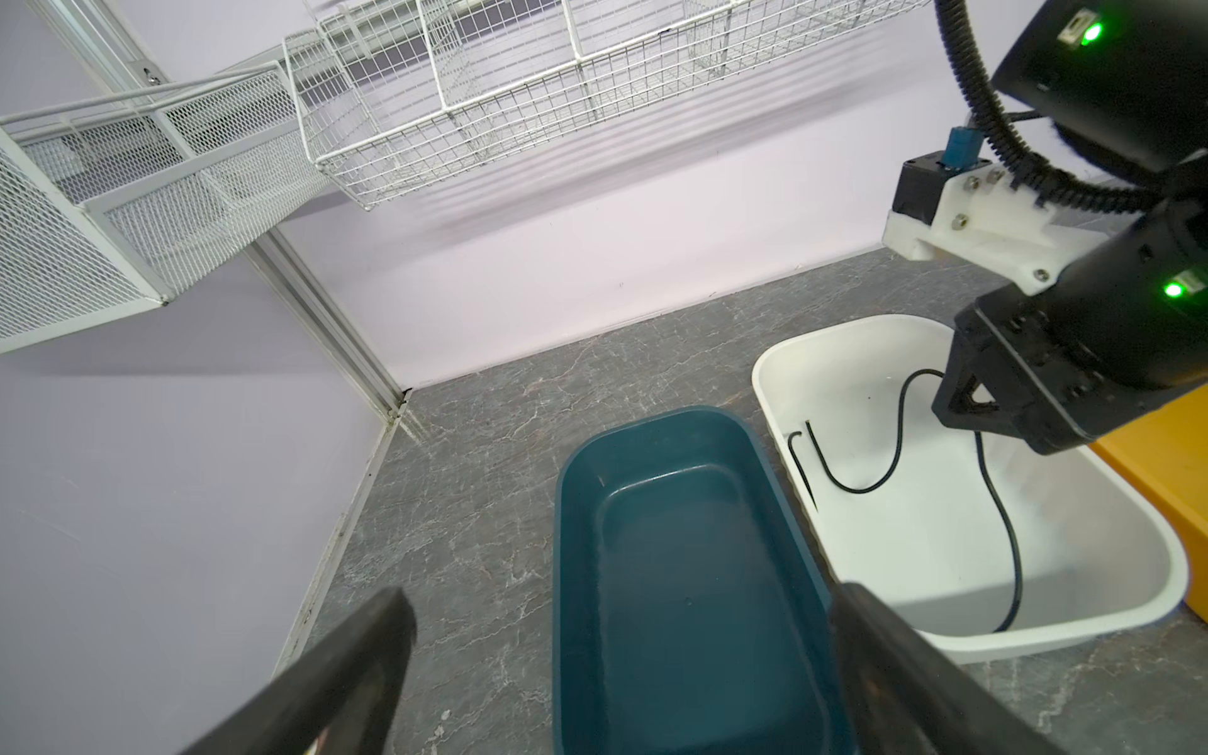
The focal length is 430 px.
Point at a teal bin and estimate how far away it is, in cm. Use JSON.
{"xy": [680, 523], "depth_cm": 36.3}
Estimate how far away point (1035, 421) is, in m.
0.185
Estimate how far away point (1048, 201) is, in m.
0.172
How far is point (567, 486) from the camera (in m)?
0.357
